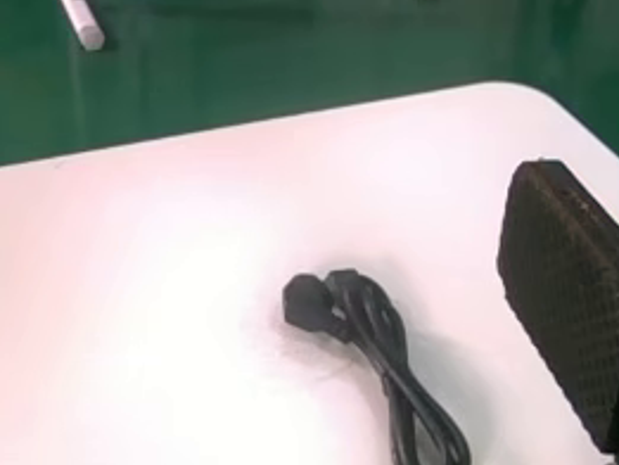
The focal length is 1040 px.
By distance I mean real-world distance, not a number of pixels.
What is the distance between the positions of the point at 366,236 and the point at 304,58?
6.592 feet

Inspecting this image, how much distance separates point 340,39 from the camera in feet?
9.48

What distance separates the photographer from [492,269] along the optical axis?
32.54 inches

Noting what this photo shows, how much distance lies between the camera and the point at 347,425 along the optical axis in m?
0.69

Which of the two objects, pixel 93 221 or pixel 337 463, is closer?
pixel 337 463

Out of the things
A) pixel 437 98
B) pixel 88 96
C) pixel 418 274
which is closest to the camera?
pixel 418 274

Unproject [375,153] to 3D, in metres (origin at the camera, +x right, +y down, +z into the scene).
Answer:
(0.054, -0.072, 0.941)

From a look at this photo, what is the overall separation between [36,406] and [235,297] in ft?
0.57

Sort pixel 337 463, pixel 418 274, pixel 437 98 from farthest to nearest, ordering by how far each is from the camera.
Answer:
pixel 437 98 → pixel 418 274 → pixel 337 463

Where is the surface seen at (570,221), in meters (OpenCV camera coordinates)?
(0.032, -0.002, 0.139)

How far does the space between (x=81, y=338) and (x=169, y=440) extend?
4.36 inches

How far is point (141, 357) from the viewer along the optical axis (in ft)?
2.37

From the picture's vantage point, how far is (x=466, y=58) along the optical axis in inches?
111.76

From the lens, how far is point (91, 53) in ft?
9.06

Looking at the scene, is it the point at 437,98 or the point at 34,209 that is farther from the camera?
the point at 437,98

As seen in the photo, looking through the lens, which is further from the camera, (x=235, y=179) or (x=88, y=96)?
(x=88, y=96)

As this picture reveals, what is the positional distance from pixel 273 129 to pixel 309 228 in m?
0.15

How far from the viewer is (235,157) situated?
3.025 feet

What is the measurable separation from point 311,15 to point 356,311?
235.1cm

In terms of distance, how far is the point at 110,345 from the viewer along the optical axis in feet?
2.40

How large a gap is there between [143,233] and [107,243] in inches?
1.18

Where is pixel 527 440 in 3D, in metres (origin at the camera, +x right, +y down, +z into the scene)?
(0.131, 0.128, 0.698)

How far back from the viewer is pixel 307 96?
8.706ft
